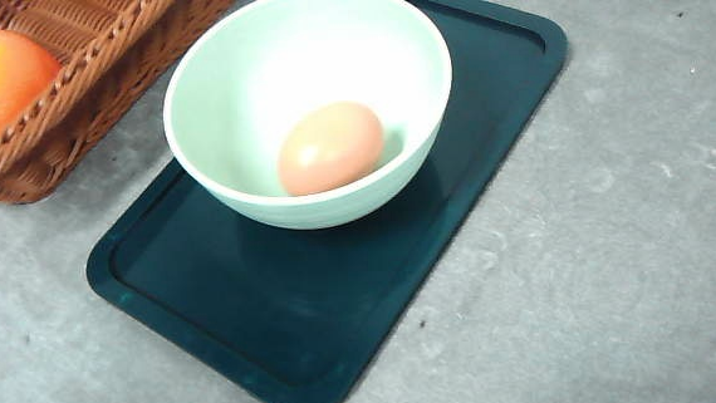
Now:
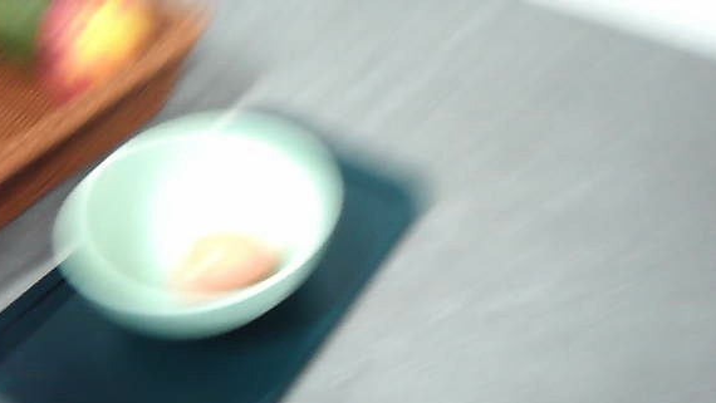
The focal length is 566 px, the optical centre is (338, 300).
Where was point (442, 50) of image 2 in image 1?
out of view
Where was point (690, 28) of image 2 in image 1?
out of view
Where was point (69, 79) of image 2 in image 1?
out of view
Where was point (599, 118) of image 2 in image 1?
out of view
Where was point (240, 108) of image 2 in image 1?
out of view
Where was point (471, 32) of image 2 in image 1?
out of view
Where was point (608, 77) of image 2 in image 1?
out of view
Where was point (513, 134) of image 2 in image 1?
out of view
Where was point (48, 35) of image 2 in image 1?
out of view
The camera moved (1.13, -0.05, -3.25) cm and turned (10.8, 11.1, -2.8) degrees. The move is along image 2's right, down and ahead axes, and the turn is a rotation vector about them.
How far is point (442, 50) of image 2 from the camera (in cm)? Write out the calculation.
In image 1: out of view, so can't triangulate
Estimated depth ~ 50.8 cm
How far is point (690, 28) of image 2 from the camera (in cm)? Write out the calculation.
In image 1: out of view, so can't triangulate
Estimated depth ~ 54.2 cm
